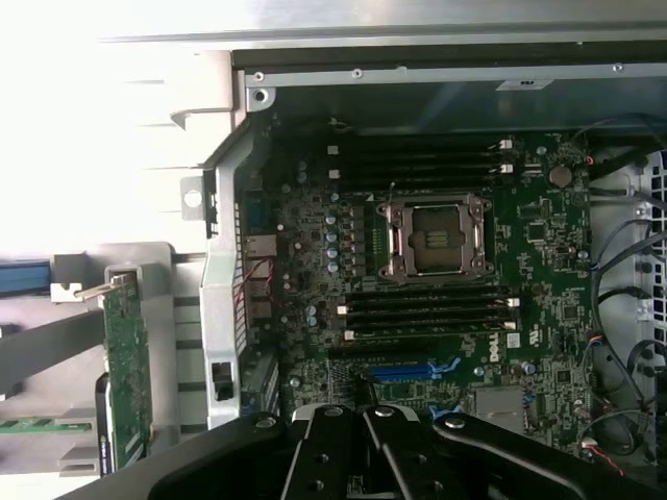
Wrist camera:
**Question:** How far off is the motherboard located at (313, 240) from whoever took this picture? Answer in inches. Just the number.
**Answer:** 14.1

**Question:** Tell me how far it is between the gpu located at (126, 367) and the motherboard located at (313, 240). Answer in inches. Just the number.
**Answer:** 7.1

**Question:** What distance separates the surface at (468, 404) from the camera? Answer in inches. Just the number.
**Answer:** 14.4

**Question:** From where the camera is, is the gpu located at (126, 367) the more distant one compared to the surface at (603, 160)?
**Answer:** no

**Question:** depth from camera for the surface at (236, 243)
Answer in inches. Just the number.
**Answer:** 8.8

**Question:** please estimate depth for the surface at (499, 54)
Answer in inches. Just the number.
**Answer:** 8.3

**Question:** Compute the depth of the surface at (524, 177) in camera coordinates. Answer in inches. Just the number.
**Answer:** 14.3

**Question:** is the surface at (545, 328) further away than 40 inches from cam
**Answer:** no

